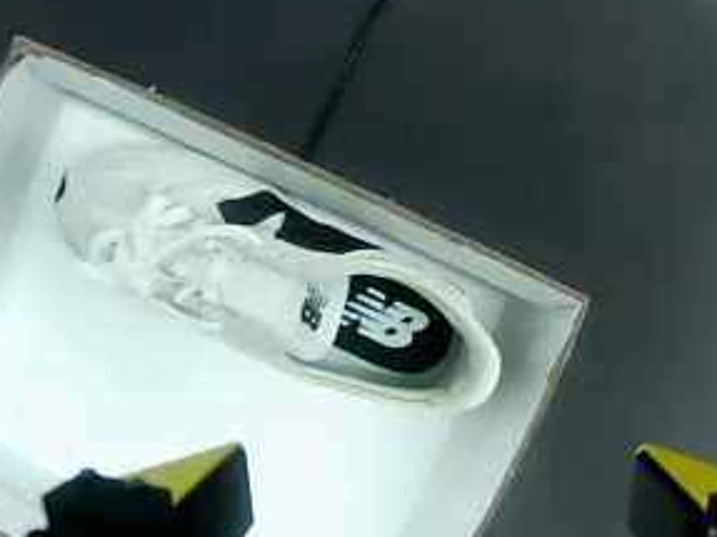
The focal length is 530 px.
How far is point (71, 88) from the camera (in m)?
0.267
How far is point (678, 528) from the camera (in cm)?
8.1
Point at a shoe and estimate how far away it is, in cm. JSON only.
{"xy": [178, 226], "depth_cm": 25.9}
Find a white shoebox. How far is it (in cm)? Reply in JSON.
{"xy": [51, 375], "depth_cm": 30.8}
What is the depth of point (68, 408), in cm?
31.3
